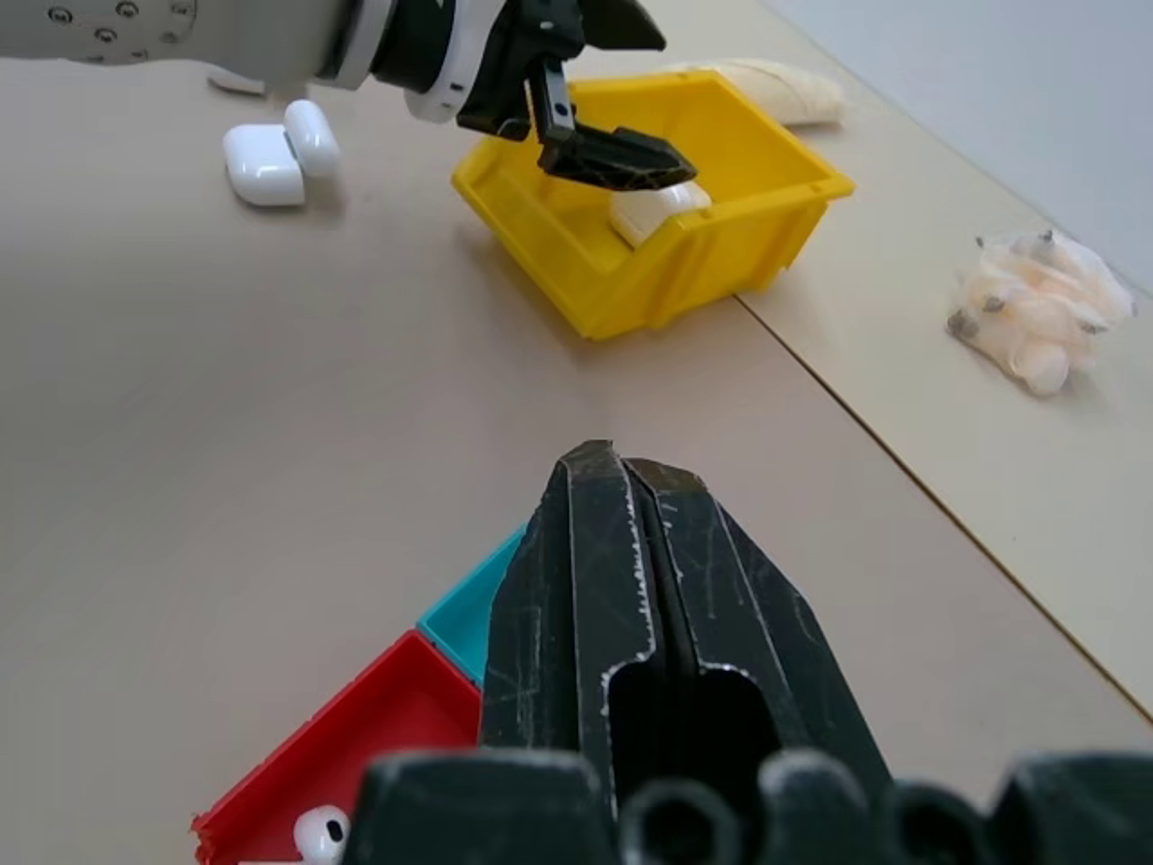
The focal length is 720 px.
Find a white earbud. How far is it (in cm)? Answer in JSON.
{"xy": [271, 157], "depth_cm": 34.5}
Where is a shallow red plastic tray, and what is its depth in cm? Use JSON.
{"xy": [409, 701], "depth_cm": 21.5}
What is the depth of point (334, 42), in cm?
25.8
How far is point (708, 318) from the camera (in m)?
0.387
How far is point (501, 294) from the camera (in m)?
0.354
